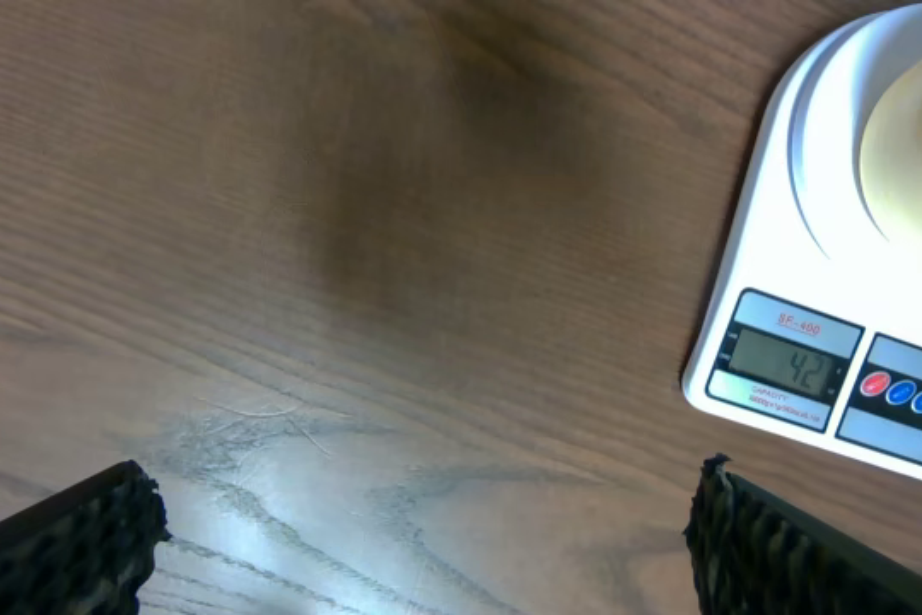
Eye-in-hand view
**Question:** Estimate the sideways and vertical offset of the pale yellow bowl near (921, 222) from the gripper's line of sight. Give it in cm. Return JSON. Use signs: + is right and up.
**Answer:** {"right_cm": 20.5, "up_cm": 0.3}

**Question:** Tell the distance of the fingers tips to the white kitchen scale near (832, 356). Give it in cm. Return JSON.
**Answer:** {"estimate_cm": 26.0}

